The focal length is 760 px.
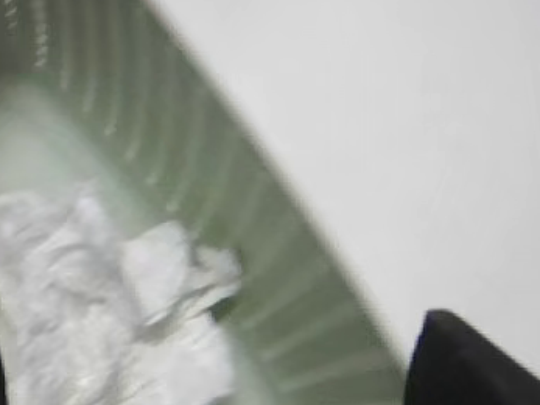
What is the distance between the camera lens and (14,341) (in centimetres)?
29.8

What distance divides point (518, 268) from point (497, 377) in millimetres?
268

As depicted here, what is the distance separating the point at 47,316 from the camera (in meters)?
0.301

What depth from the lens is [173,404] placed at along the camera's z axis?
30.4cm

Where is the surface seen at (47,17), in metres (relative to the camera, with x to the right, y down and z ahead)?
(-0.091, -0.075, 0.310)

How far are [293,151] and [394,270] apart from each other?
0.228 feet

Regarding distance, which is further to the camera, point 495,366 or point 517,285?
point 517,285

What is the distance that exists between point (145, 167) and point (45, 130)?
0.050 m

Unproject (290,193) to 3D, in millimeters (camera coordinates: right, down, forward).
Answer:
(6, -3, 241)

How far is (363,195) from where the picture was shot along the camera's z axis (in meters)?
0.349

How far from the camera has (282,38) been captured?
0.364m

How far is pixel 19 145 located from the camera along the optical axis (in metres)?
0.326

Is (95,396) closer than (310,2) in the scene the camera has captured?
Yes

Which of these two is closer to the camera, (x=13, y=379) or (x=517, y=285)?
(x=13, y=379)

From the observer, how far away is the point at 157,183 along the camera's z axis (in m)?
0.318

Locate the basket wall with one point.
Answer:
(327, 388)

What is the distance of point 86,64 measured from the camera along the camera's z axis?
31.3cm
